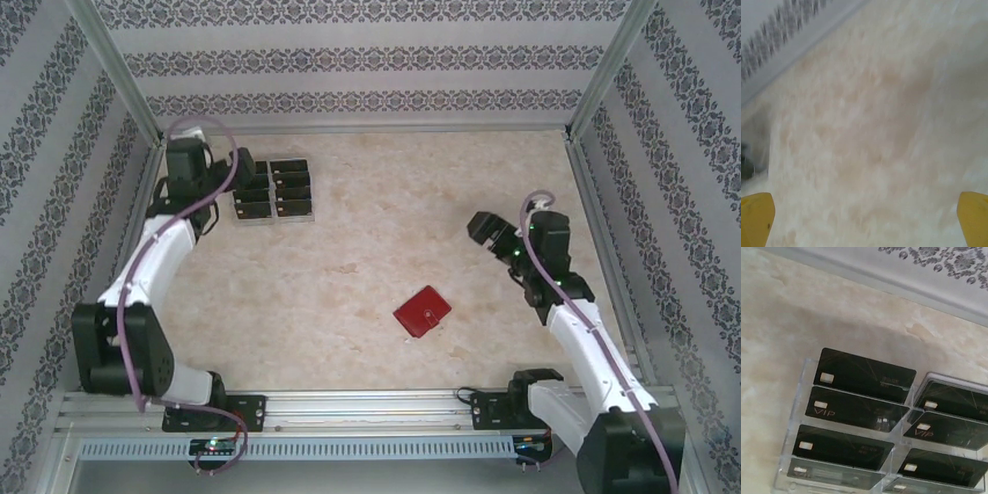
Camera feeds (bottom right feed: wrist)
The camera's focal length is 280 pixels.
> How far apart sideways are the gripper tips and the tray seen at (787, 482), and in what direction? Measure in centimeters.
left: 8.0
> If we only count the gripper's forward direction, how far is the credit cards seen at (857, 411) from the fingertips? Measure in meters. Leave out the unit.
0.128
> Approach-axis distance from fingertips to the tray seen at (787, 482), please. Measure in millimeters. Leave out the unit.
114
